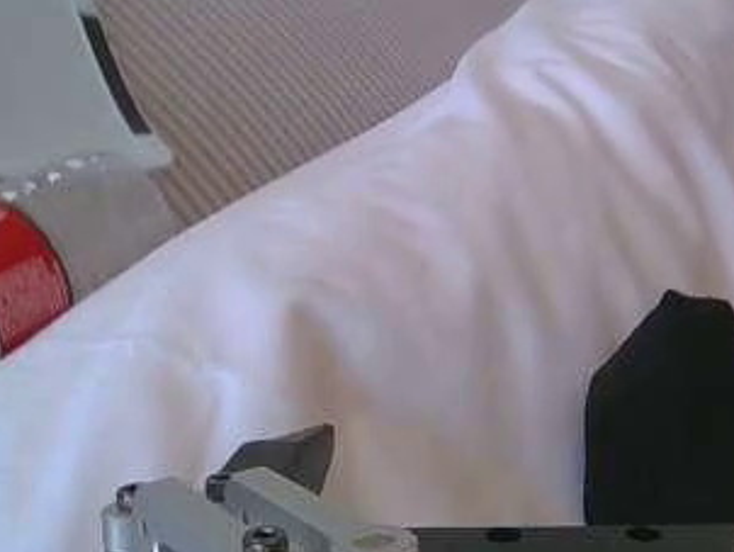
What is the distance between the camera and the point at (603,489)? 27.1 centimetres, roughly.
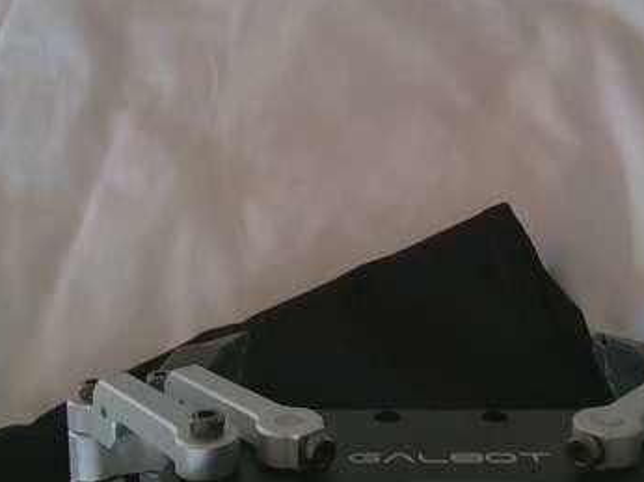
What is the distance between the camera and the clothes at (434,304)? 29.8 centimetres, roughly.
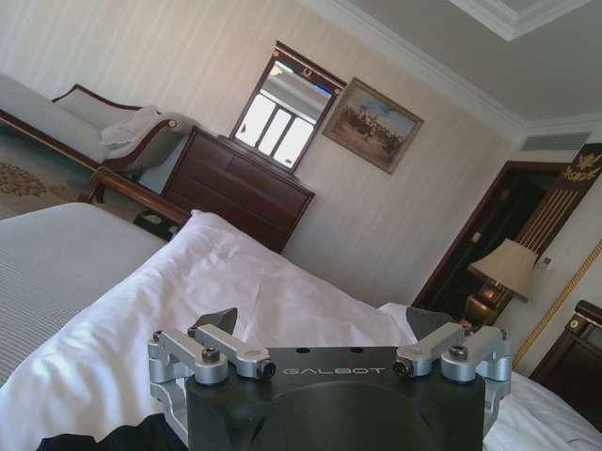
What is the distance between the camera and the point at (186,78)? 336.1 centimetres, roughly.
